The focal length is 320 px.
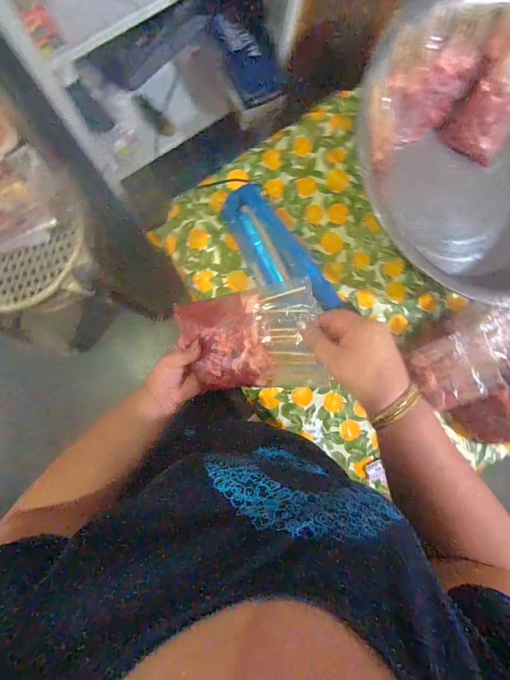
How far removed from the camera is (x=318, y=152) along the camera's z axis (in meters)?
0.701

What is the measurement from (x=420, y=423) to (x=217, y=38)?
2.716 feet

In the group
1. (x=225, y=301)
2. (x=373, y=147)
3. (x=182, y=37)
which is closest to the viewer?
(x=225, y=301)

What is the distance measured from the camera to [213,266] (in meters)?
0.672

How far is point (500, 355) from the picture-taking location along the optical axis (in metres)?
0.648

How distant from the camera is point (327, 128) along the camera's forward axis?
708mm

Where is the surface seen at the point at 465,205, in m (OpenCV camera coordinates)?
(0.502, -0.321, 0.755)

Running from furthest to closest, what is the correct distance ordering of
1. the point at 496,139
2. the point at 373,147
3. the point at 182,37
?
the point at 496,139
the point at 182,37
the point at 373,147

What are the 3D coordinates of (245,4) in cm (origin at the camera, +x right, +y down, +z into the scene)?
(-1.9, -65.8, 62.1)

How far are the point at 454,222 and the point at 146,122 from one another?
77.2 centimetres

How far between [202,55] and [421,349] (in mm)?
772

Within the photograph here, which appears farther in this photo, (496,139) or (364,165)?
(496,139)

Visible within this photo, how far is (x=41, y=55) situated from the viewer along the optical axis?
437 millimetres

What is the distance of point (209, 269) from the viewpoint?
0.666 metres

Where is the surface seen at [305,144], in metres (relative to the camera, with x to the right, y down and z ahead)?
(0.110, -0.429, 0.696)

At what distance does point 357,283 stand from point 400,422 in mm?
432

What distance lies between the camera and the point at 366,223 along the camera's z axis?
0.711 meters

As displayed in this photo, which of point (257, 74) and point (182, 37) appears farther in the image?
point (257, 74)

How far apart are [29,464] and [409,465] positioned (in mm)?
1176

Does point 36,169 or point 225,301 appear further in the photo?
point 36,169

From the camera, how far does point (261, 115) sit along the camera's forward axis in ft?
2.569

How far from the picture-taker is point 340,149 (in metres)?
0.717

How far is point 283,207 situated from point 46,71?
0.444 metres
